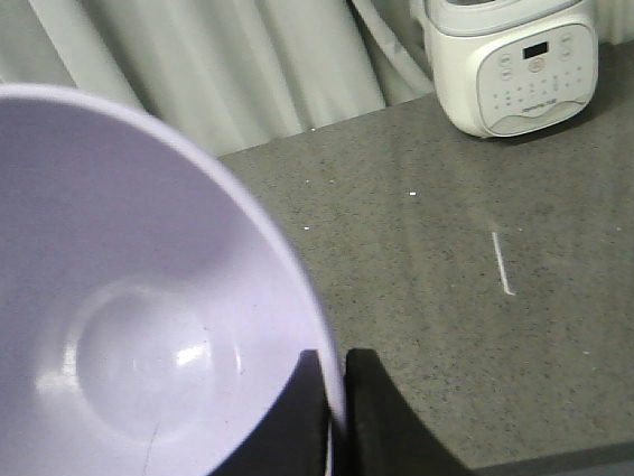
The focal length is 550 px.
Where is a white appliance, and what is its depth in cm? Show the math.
Location: (513, 62)
Endpoints: (432, 68), (596, 68)
Size in the image = 596 - 432 = 164 px
Physical size ≈ 20.8 cm
Distance from the camera = focal length · physical size / size in the image = 550 · 20.8 / 164 = 69.8 cm
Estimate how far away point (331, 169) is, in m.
0.853
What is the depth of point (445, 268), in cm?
63.9
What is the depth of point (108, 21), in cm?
84.3
